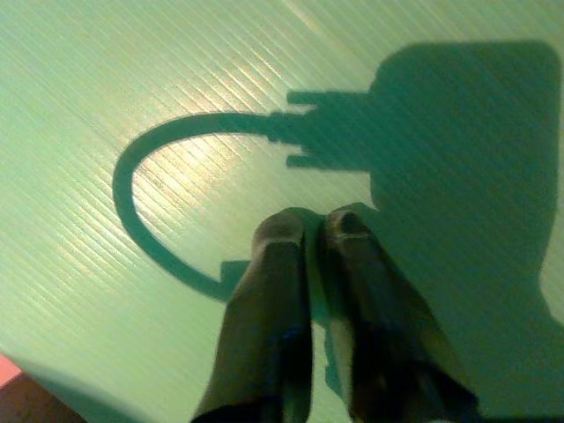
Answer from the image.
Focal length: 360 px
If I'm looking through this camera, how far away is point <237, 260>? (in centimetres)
approximately 11.4 cm

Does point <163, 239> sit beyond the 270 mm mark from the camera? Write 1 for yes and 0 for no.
0

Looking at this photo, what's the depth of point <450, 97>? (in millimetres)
approximately 98 mm

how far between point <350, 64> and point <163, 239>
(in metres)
approximately 0.078 m

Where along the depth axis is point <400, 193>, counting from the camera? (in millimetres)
approximately 105 mm

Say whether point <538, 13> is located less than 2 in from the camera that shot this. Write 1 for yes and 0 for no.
0

